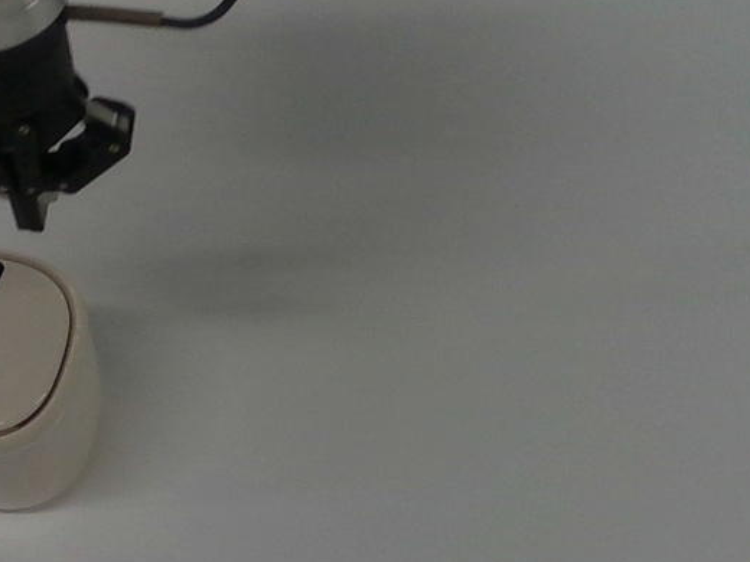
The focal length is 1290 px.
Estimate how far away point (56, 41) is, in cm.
58.8
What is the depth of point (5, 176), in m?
0.678
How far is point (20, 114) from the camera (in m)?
0.598
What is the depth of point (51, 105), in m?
0.623
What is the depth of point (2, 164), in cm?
67.3
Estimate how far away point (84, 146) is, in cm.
65.1
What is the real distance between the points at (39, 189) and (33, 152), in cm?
4.0
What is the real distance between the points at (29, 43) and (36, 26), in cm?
1.9
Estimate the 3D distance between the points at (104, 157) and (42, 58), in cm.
8.4
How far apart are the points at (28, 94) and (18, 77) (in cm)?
1.5
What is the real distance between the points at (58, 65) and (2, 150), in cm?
7.8
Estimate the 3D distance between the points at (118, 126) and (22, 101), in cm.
6.9
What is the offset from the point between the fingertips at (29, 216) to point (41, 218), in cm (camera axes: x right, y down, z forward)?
0.9, 0.2, -1.1
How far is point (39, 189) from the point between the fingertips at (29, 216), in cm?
5.0
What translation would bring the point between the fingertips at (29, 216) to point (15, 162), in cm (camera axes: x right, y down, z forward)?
0.9, -2.0, -7.4
